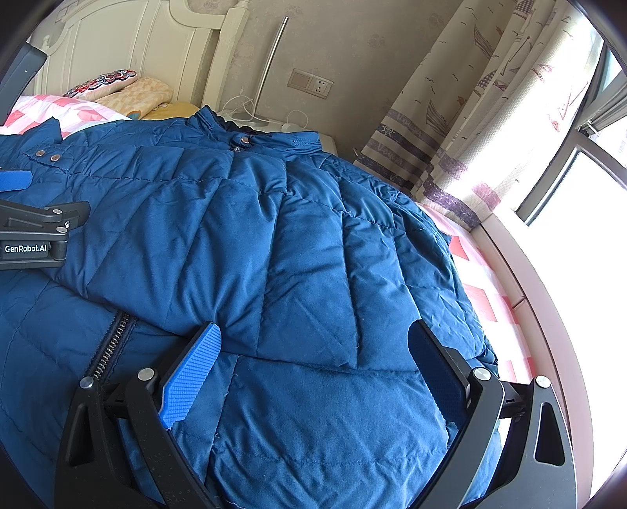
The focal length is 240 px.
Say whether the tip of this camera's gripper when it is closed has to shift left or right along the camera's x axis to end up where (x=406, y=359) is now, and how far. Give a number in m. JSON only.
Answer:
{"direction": "right", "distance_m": 0.050}

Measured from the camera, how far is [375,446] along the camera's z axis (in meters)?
0.084

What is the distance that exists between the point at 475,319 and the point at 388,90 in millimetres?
976

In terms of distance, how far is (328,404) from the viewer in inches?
3.68

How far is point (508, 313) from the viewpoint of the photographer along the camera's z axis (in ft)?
0.866

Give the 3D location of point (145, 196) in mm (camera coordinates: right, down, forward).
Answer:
(-114, -42, 129)

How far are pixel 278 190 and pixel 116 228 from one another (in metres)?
0.117

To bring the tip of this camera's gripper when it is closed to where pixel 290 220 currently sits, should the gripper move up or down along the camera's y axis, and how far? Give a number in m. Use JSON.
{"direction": "up", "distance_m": 0.062}

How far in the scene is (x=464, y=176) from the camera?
323 millimetres

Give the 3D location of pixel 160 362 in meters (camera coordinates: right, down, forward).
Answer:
(-0.067, 0.045, 0.082)

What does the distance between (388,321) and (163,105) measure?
1032 mm

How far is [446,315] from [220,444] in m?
0.158

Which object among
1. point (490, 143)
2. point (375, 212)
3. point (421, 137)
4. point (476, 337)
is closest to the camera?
point (476, 337)

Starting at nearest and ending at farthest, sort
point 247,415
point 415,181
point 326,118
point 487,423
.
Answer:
1. point 487,423
2. point 247,415
3. point 415,181
4. point 326,118

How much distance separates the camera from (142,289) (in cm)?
9.3

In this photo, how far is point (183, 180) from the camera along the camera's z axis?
147mm

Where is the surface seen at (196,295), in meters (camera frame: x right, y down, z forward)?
(-0.057, 0.018, 0.106)

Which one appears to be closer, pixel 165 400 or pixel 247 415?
pixel 165 400

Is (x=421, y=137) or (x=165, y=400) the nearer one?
(x=165, y=400)

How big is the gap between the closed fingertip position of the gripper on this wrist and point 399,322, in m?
0.048

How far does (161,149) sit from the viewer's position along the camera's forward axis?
0.167 metres

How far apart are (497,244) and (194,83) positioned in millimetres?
1113

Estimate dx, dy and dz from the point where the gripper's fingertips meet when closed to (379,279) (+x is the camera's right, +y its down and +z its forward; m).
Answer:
(0.039, -0.023, 0.020)

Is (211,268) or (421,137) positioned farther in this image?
(421,137)

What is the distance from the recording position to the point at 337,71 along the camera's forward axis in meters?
0.735

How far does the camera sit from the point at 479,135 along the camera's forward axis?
0.911ft

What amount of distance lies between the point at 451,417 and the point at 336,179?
202mm
